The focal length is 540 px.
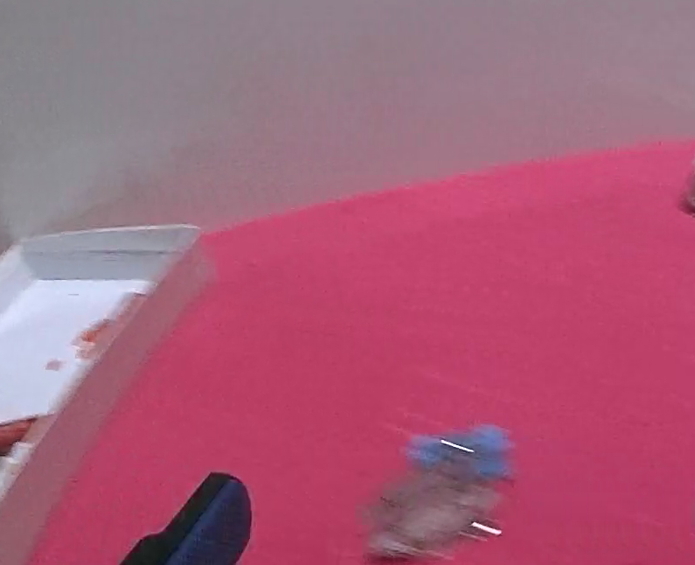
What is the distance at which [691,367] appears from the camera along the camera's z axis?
0.180 metres

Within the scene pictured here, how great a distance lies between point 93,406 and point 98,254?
0.578 feet

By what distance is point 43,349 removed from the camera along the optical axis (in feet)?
1.141

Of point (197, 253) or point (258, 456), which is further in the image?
point (197, 253)

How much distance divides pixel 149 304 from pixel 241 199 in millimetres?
135

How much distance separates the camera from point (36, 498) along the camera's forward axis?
0.211m

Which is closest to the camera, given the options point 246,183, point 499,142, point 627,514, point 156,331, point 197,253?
point 627,514

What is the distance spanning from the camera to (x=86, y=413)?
0.244m

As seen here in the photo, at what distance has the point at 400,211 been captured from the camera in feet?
1.141

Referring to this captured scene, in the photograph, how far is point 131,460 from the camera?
0.783 ft

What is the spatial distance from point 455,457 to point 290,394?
3.57 inches

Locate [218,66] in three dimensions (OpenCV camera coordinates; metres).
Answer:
(-0.094, -0.145, 0.341)

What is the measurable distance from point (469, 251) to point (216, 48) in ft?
0.712

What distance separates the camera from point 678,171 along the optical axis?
0.967 ft

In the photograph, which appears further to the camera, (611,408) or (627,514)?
(611,408)

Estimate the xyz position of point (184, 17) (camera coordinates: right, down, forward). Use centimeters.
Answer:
(-11.9, -17.6, 32.3)

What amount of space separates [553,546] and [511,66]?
29.0 cm

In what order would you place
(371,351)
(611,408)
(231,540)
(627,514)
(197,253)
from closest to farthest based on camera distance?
(231,540) < (627,514) < (611,408) < (371,351) < (197,253)

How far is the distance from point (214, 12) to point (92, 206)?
0.613 ft

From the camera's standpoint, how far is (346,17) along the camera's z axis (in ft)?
1.038

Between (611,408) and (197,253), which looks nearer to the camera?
(611,408)

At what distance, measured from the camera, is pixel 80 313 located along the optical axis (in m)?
0.370

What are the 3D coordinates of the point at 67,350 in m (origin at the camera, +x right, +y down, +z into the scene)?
(-0.197, 0.042, 0.335)
